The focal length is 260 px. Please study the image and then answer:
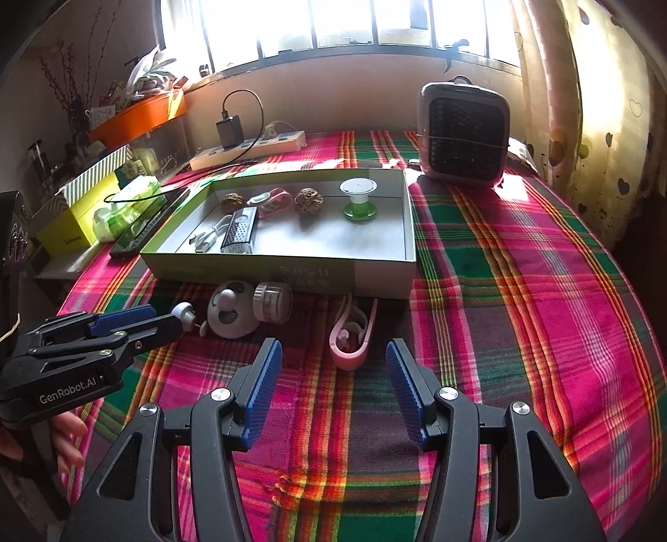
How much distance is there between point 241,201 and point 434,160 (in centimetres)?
23.5

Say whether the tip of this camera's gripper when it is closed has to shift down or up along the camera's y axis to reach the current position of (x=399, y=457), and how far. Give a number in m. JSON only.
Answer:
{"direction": "down", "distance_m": 0.053}

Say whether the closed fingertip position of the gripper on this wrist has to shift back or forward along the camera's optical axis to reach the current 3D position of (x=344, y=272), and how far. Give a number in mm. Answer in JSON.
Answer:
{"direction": "forward", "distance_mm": 32}

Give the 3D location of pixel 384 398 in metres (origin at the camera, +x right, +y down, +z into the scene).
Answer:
(0.029, 0.065, 0.128)

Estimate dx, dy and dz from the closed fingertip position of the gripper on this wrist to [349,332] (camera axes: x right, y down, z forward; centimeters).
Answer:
(0.9, -0.6, 1.7)

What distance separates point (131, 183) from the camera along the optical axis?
33.1cm

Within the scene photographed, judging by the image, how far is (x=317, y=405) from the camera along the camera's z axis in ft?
0.424

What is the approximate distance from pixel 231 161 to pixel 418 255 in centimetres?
42.3

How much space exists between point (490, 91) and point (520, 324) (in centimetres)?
25.9

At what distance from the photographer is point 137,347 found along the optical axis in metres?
0.110

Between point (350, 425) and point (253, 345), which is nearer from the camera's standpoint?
point (350, 425)

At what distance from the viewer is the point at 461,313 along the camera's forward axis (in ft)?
0.522

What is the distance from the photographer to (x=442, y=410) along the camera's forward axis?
0.227ft

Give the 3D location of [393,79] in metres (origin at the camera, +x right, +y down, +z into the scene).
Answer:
(0.140, -0.454, 0.437)

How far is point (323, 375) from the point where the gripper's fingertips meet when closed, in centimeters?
2.4

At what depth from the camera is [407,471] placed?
0.097 m

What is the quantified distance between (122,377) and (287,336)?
14.6cm

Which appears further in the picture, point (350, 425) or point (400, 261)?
point (400, 261)

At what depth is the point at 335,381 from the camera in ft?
0.454

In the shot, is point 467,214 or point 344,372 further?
point 467,214

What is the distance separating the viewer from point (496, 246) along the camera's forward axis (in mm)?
201

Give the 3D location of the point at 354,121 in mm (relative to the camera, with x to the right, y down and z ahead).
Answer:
(54, -375, 524)

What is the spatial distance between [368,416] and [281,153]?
45.6 centimetres

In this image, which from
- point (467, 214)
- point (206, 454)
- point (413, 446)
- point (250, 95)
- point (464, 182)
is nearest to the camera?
point (206, 454)

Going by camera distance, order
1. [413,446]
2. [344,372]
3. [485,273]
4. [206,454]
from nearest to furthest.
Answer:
[206,454] → [413,446] → [344,372] → [485,273]

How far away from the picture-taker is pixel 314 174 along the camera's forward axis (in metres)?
0.264

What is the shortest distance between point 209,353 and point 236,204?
0.174 m
